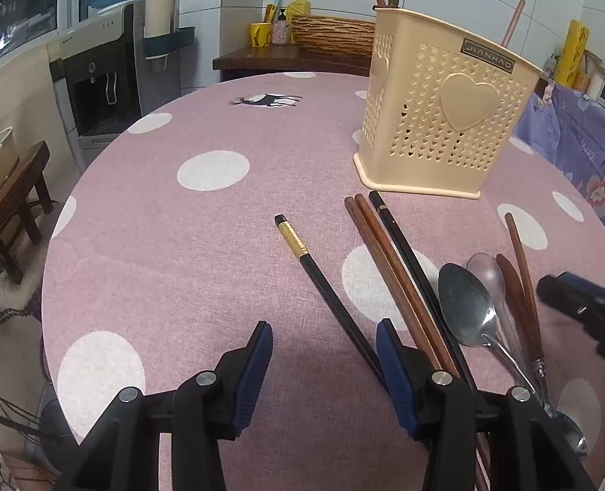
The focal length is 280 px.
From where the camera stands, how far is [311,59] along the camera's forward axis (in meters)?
0.670

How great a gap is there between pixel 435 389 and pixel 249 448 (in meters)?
0.090

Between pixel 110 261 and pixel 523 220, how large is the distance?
1.271 feet

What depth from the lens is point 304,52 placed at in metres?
0.752

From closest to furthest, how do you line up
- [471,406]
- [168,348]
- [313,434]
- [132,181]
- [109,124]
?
1. [471,406]
2. [313,434]
3. [168,348]
4. [132,181]
5. [109,124]

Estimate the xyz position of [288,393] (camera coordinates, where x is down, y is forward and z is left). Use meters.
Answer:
(0.072, 0.120, 0.008)

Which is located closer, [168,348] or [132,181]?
[168,348]

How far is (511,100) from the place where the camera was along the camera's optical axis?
0.155 meters

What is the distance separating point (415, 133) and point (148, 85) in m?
0.820

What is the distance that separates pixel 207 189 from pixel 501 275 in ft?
0.805

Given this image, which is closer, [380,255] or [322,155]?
[380,255]

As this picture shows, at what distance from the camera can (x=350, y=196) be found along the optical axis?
0.225 meters

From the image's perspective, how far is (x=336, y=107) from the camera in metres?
0.372

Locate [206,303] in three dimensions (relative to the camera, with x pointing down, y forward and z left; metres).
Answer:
(0.033, 0.151, 0.056)

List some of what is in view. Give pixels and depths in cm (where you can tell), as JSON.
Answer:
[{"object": "steel spoon", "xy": [467, 309], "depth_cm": 13.0}, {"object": "low wooden stool", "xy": [4, 205]}, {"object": "water dispenser", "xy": [108, 76]}, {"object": "gold band", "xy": [292, 239]}, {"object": "cream perforated utensil holder", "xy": [440, 124], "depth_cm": 18.3}, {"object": "wicker basket", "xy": [333, 35], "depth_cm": 62.3}]

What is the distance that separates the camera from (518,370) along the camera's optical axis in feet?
0.385

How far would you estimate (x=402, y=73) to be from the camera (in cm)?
15.3

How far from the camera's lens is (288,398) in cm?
11.9
